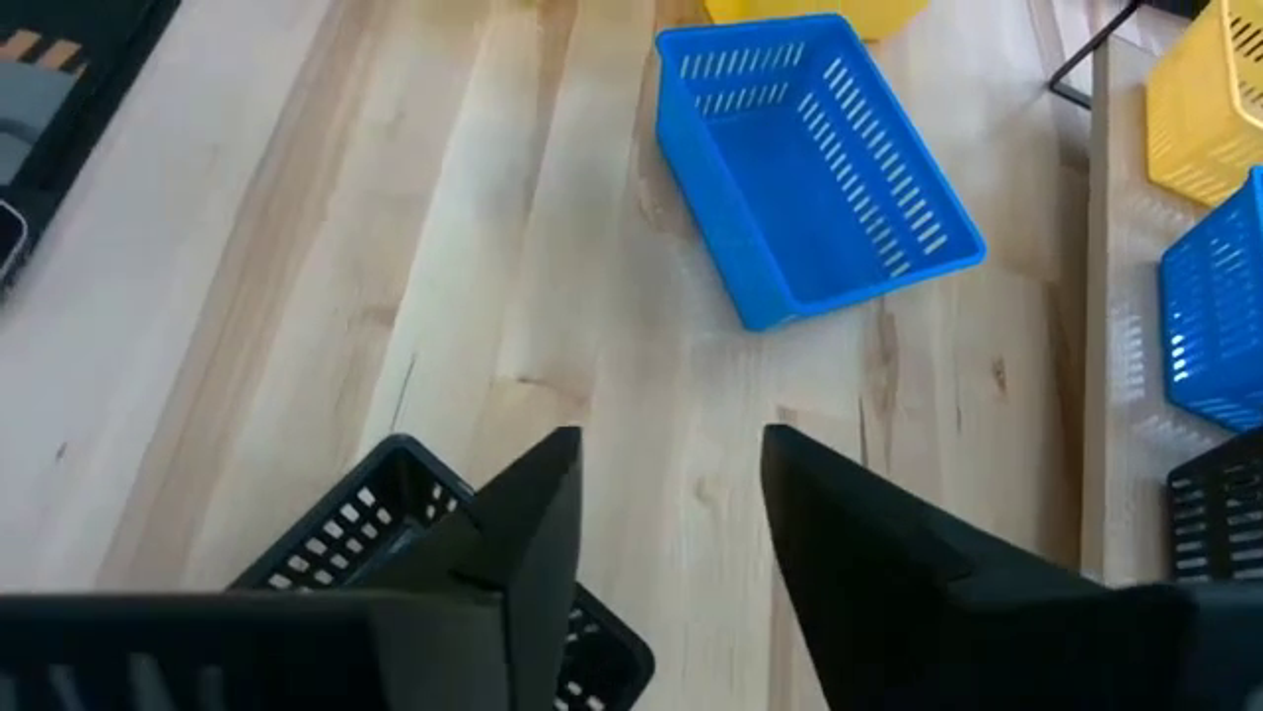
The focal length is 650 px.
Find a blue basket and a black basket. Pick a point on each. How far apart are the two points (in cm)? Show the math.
Blue basket: pixel (835, 224), depth ≈ 34.6 cm
Black basket: pixel (401, 490), depth ≈ 22.5 cm
Difference in the image plane ≈ 22.4 cm
Depth difference = 34.6 − 22.5 = 12.1 cm
Total distance = √(difference in the image plane² + depth difference²) = √(22.4² + 12.1²) = 25.5 cm
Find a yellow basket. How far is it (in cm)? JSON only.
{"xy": [1204, 91], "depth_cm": 33.4}
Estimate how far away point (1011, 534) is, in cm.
30.0
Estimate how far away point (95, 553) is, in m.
0.215
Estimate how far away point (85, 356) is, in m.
0.237
